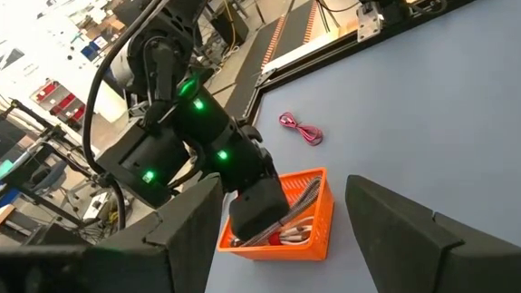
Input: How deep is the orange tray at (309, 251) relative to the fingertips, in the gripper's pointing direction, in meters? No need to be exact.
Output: 0.19 meters
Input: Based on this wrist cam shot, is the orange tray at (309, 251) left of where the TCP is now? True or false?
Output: false
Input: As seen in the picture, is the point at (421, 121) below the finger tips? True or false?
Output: false
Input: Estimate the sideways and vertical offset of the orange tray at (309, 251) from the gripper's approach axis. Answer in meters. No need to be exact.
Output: right 0.05 meters; down 0.20 meters
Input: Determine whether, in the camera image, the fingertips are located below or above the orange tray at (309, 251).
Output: above
